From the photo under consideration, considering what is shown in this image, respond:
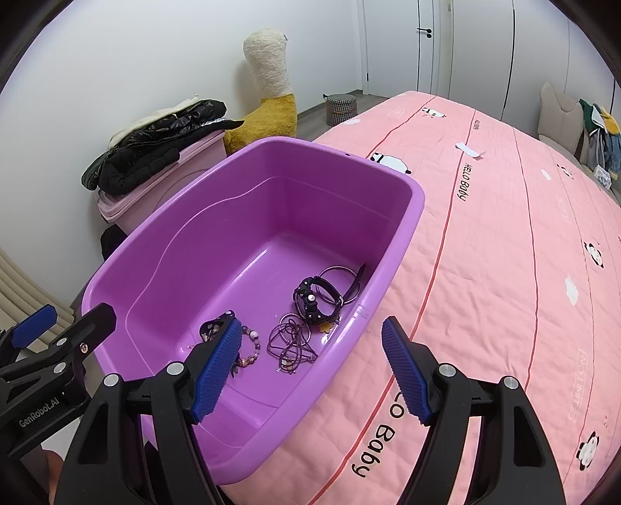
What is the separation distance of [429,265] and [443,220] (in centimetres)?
13.0

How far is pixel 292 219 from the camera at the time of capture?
421mm

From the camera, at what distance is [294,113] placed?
1390 millimetres

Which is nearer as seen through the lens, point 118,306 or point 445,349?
point 118,306

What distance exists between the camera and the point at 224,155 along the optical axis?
1.034m

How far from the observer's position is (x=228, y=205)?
12.62 inches

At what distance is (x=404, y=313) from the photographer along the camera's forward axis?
0.344m

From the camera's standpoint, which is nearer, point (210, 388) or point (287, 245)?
point (210, 388)

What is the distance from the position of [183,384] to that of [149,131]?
1136 millimetres

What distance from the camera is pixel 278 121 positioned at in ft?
4.329

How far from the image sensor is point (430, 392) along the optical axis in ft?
0.217

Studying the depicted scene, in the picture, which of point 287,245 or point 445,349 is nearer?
point 445,349

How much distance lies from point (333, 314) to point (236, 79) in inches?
68.19

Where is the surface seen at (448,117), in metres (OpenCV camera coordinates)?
(0.603, -0.649, 0.775)

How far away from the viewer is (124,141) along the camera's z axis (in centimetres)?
68.7

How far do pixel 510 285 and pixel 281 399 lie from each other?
452 mm

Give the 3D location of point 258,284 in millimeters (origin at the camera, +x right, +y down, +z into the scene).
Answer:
(-89, 33, 386)
